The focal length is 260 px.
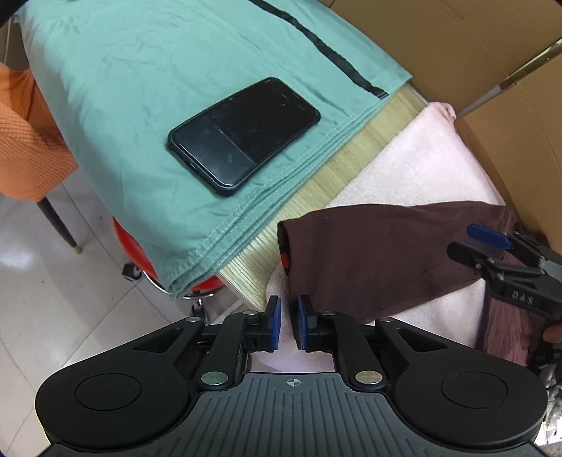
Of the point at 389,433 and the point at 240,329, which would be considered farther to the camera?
the point at 240,329

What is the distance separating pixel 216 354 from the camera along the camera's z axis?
7.2cm

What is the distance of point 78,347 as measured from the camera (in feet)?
1.957

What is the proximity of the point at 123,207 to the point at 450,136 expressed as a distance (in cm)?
49.4

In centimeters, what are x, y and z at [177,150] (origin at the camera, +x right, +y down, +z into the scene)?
(-8.5, -6.8, 17.8)

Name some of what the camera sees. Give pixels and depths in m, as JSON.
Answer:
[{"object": "wood strip", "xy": [337, 165], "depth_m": 0.256}, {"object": "pink towel", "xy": [415, 169], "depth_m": 0.301}, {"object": "folded green cloth", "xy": [148, 77], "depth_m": 0.195}, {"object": "dark maroon garment", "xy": [386, 257], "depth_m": 0.232}, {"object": "black phone", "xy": [244, 135], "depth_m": 0.206}]

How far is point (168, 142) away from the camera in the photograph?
0.179 meters

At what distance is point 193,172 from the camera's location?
0.603ft

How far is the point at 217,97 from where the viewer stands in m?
0.213

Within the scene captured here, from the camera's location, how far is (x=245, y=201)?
0.189 meters

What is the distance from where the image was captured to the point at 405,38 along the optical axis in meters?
0.351

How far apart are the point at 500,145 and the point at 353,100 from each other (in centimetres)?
32.3

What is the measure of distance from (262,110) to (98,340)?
0.842 m

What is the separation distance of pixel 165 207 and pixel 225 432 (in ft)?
0.519

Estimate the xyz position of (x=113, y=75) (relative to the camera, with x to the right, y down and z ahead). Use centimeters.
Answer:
(-17.9, -16.7, 18.3)

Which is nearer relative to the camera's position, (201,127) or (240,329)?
(240,329)

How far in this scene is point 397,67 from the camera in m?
0.388

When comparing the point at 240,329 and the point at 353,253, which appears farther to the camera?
the point at 353,253
